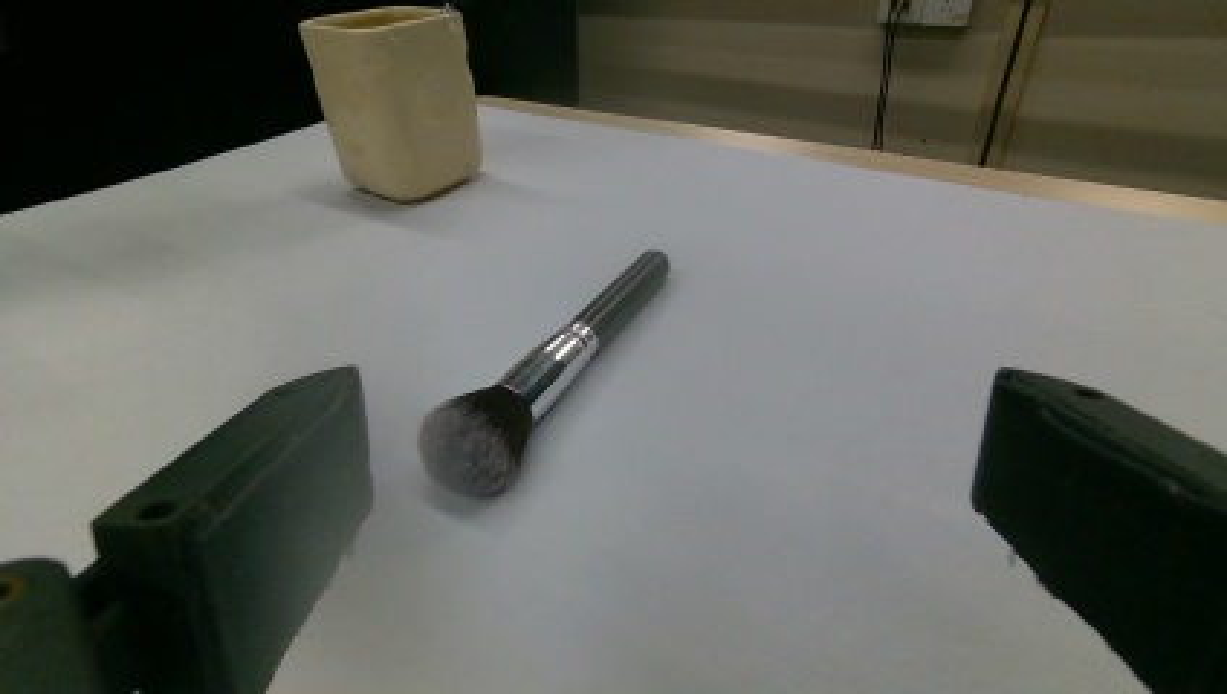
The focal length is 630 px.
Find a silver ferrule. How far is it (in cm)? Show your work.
Position in the image: (551, 365)
Edge pixels: (535, 347), (568, 379)
Apparent size = sqrt((568 - 535)^2 + (379 - 347)^2) = 46 px
True size ≈ 1.8 cm
Distance from the camera = focal length * true size / apparent size = 630 * 1.8 / 46 = 24.7 cm
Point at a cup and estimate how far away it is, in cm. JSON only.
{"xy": [386, 50], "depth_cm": 36.6}
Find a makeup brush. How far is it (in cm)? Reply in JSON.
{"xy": [476, 432], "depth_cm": 20.1}
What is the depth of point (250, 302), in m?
0.325
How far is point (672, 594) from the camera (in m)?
0.176
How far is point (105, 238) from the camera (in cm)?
40.7
